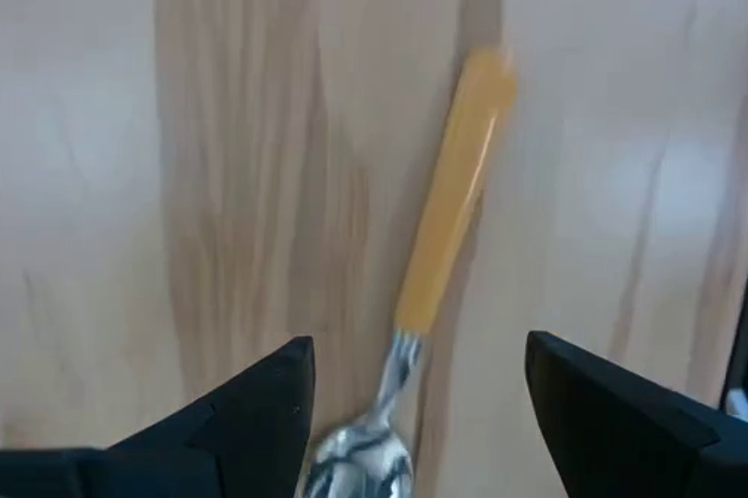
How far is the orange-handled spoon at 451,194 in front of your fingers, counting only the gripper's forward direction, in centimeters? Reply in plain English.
Projected onto the approach axis, the distance from the fingertips to the orange-handled spoon at 451,194 comes to 7.2 centimeters.
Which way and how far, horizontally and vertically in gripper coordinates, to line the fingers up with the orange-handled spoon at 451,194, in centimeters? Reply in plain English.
The alignment correction needed for the orange-handled spoon at 451,194 in the gripper's frame is 1.7 centimeters right and 2.3 centimeters up.
